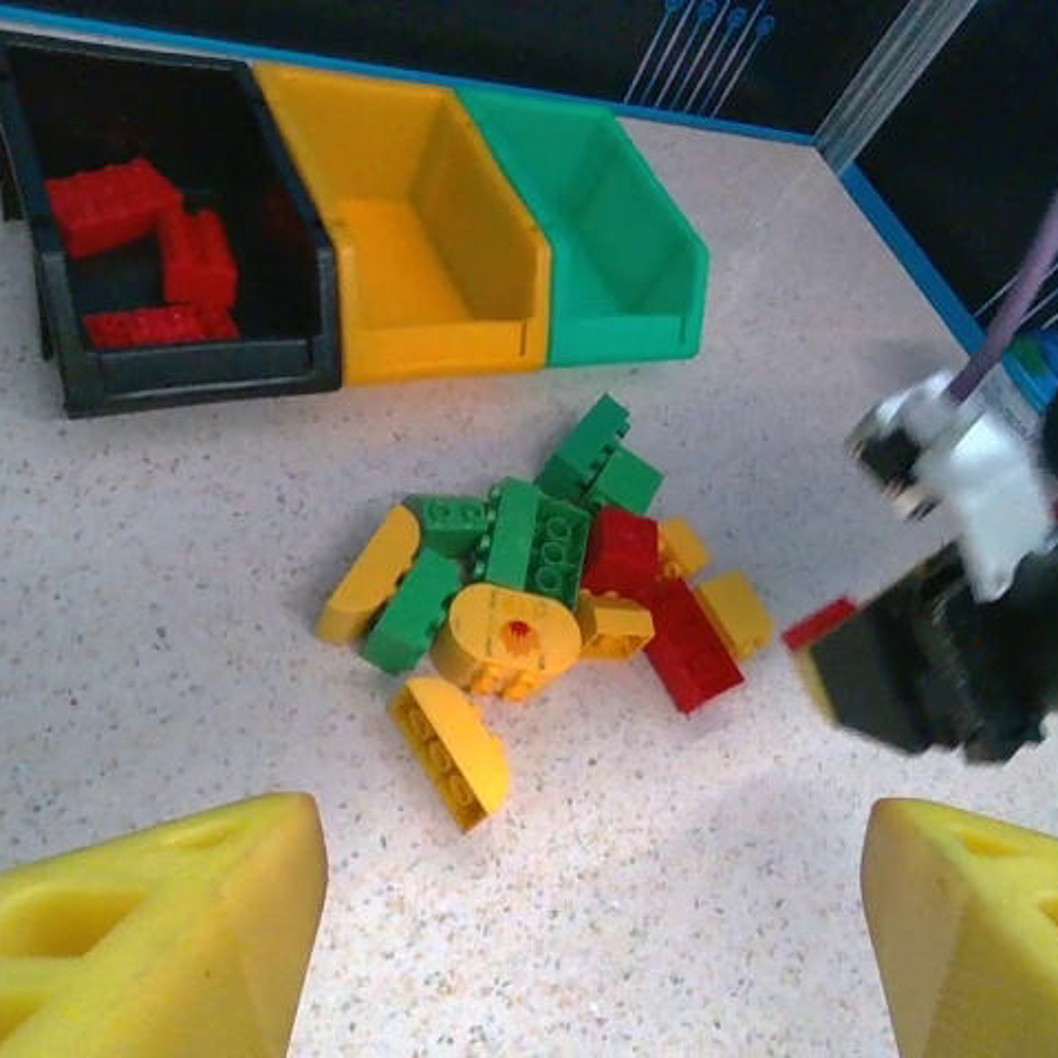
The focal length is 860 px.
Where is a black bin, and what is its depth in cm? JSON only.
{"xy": [78, 109], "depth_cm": 41.6}
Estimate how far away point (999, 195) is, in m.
0.818
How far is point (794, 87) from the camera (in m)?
0.864
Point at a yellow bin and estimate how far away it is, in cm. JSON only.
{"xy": [439, 247], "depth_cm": 53.8}
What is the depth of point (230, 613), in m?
0.366
